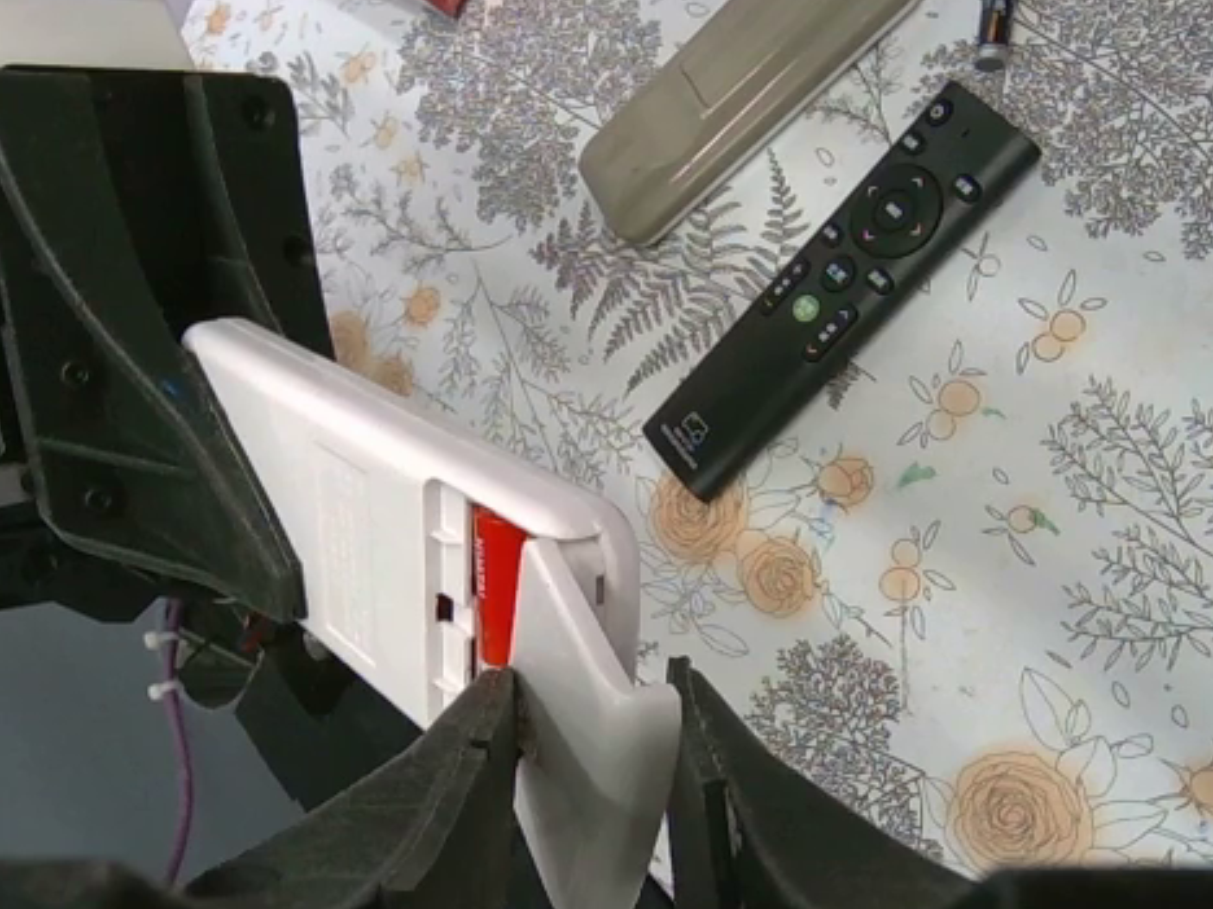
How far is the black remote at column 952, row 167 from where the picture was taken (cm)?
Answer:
30.8 cm from the camera.
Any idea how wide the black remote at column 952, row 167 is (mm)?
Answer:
Something like 36 mm.
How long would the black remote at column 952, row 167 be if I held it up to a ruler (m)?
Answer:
Somewhere around 0.149 m.
